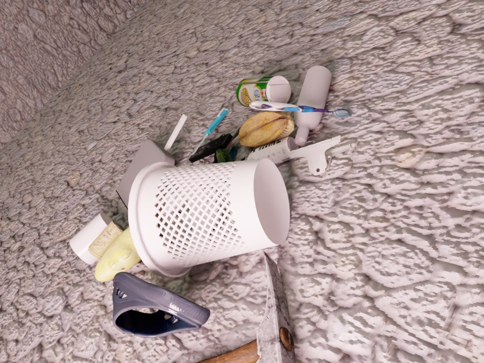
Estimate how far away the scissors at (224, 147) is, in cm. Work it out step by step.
Edges: (206, 144), (241, 127)
Actual span across the line of sight ≈ 8.5 cm
Span in pixels = √((241 - 206)² + (144 - 127)²) = 39 px
Focal length ≈ 500 px
Depth = focal length · actual span / span in pixels = 500 · 8.5 / 39 = 109.0 cm
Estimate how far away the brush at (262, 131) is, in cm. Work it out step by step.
Edges: (238, 136), (293, 118)
Actual span across the line of sight ≈ 11.2 cm
Span in pixels = √((293 - 238)² + (136 - 118)²) = 58 px
Depth = focal length · actual span / span in pixels = 500 · 11.2 / 58 = 96.6 cm
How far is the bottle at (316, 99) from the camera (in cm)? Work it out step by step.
Edges: (322, 66), (298, 145)
Actual span across the line of sight ≈ 15.9 cm
Span in pixels = √((322 - 298)² + (145 - 66)²) = 83 px
Depth = focal length · actual span / span in pixels = 500 · 15.9 / 83 = 95.8 cm
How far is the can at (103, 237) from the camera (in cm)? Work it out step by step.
Edges: (116, 224), (91, 254)
Actual span across the line of sight ≈ 8.3 cm
Span in pixels = √((116 - 91)² + (254 - 224)²) = 39 px
Depth = focal length · actual span / span in pixels = 500 · 8.3 / 39 = 106.4 cm
